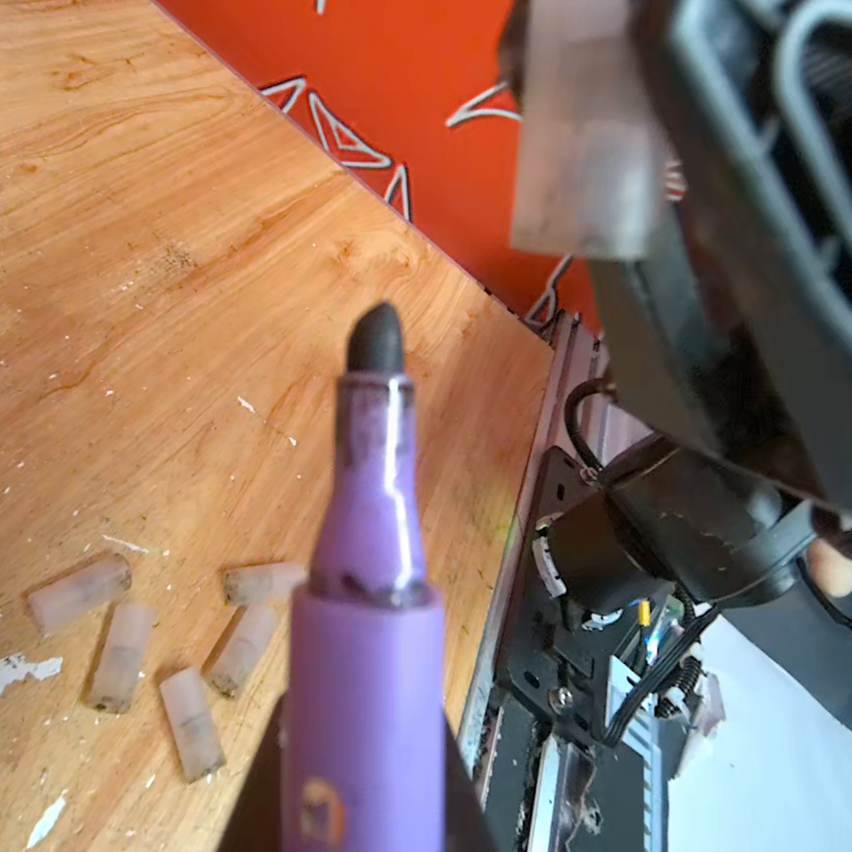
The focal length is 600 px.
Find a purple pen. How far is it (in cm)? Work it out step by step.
Pixel: (361, 717)
Opposite edges: (292, 617), (442, 620)
Size in the image = sqrt((442 - 292)**2 + (620 - 617)**2) = 150 px
Physical size ~ 1.3 cm
Distance from the camera = focal length * physical size / size in the image = 600 * 1.3 / 150 = 5.2 cm
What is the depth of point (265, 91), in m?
0.65
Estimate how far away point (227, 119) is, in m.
0.51
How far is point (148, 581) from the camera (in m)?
0.26
